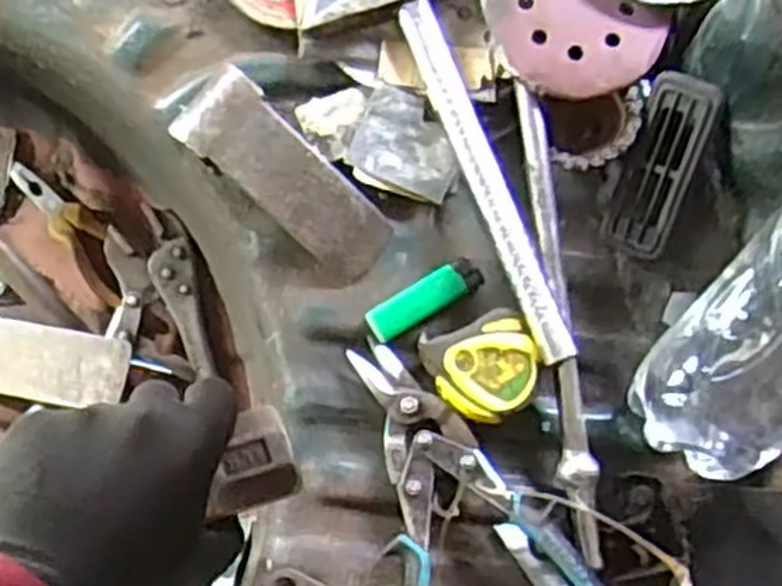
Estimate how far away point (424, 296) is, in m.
0.597
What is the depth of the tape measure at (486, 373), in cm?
58.2
